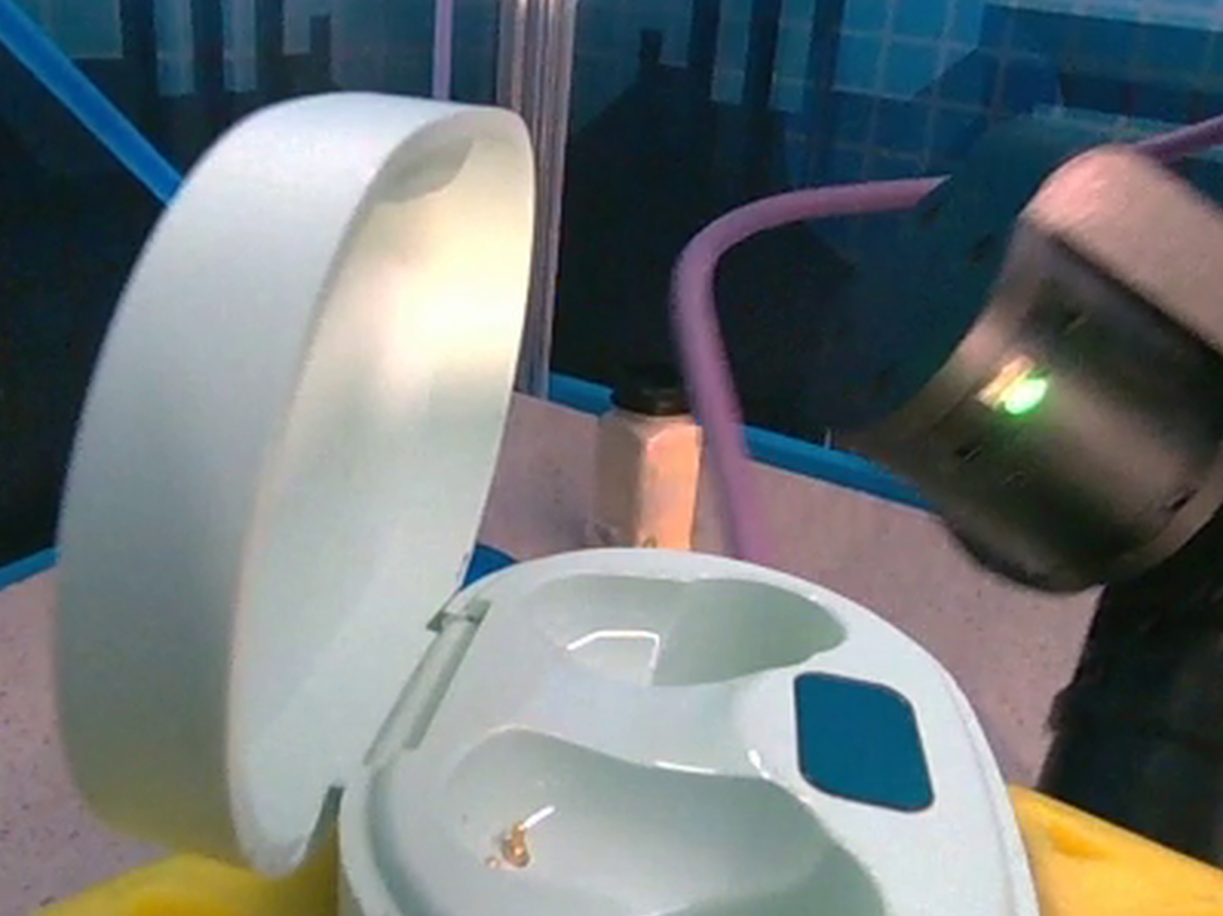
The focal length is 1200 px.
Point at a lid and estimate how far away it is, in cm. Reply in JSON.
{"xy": [396, 304], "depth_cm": 8.5}
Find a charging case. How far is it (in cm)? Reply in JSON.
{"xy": [688, 883], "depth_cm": 6.7}
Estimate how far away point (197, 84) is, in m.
0.623
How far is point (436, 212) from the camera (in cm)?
8.4
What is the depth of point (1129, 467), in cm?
19.7
